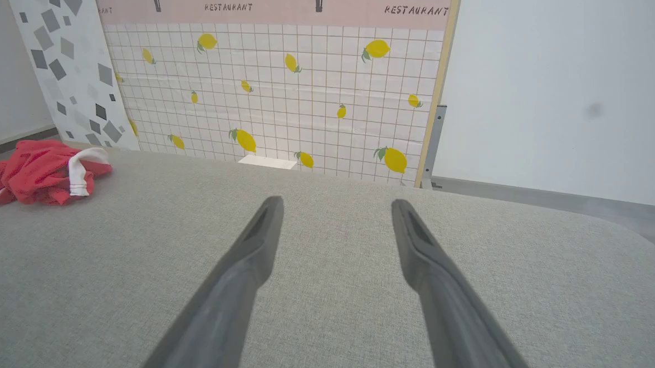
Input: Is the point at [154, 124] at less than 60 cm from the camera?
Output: No
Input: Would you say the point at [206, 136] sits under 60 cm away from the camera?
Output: No
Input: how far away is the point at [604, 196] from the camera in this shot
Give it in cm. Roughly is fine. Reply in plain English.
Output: From the lens, the point at [604, 196] is about 97 cm away.
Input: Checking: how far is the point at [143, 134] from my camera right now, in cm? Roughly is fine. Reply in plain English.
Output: Relative to the camera, the point at [143, 134] sits at a depth of 123 cm.
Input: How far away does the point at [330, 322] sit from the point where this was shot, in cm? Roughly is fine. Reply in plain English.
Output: The point at [330, 322] sits 25 cm from the camera.
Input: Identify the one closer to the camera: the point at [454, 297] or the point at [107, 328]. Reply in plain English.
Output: Between the point at [107, 328] and the point at [454, 297], the nearer to the camera turns out to be the point at [454, 297].
